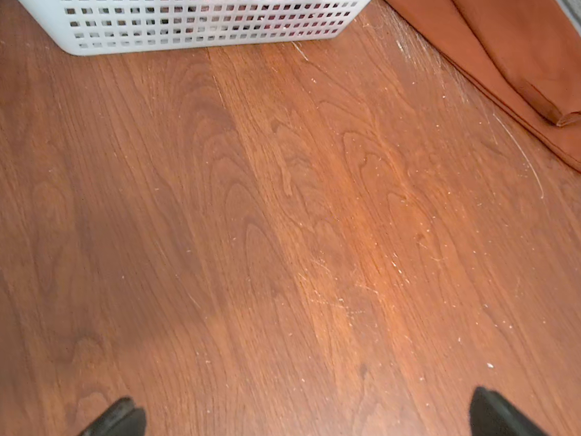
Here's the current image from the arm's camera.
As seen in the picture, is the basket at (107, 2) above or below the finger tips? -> above
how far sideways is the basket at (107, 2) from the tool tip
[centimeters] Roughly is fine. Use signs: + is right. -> -14
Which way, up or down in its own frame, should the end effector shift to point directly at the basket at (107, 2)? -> up
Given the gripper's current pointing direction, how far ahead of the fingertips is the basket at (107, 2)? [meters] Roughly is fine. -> 0.21
